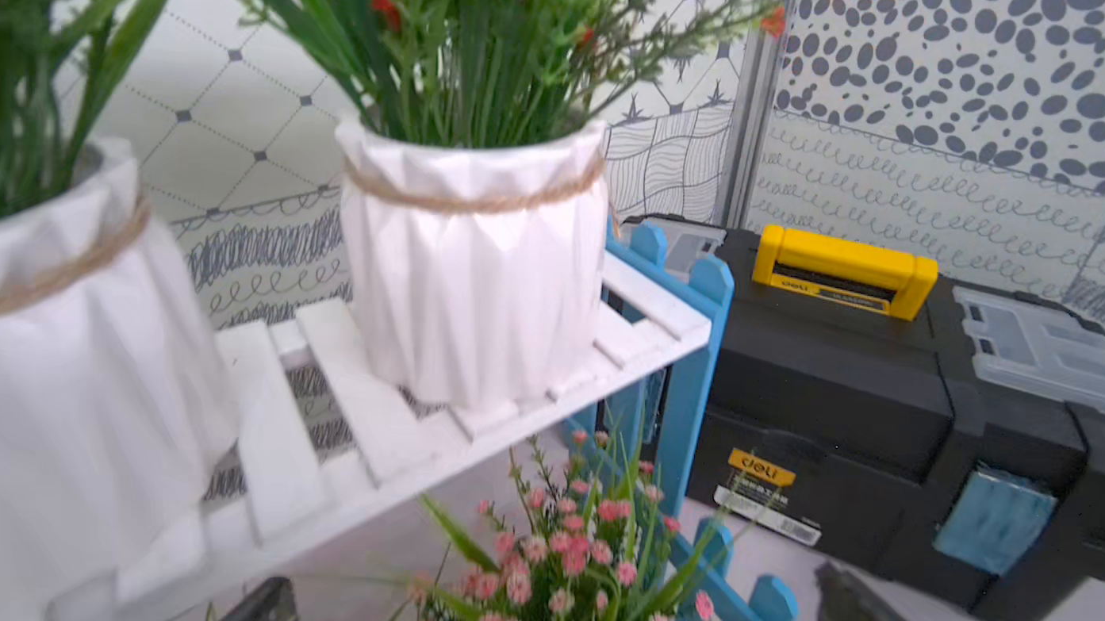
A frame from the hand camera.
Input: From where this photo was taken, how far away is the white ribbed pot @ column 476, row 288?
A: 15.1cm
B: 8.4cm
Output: A: 15.1cm
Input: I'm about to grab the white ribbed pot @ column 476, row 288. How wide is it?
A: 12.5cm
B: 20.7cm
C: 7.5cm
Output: C: 7.5cm
